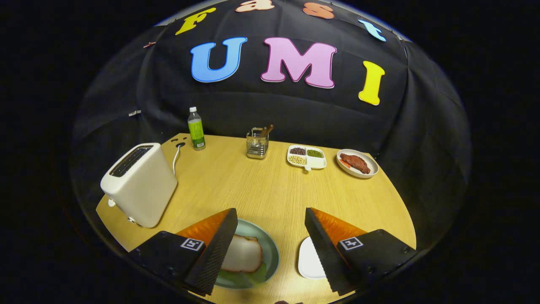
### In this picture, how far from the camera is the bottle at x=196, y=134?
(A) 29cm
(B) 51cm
(B)

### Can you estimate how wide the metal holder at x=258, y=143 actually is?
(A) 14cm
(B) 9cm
(B)

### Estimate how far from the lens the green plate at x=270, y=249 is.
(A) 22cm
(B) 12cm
(A)

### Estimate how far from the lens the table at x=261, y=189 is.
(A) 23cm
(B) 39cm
(B)

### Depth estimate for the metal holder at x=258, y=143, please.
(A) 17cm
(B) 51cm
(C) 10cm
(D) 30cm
(B)

